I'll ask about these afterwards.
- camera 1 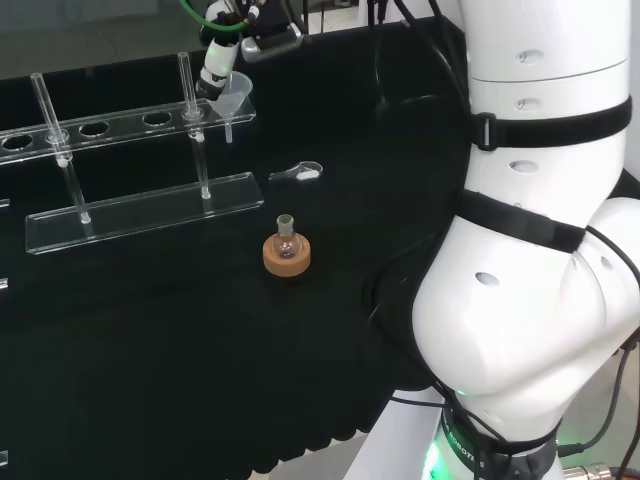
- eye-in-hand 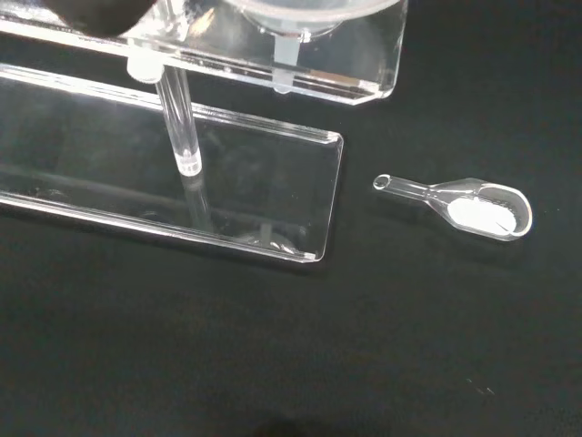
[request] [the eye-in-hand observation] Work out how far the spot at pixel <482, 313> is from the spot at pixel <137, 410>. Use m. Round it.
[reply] 0.22 m
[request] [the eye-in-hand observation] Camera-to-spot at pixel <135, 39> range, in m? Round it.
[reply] 0.20 m
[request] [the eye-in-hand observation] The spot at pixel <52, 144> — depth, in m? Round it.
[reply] 0.37 m
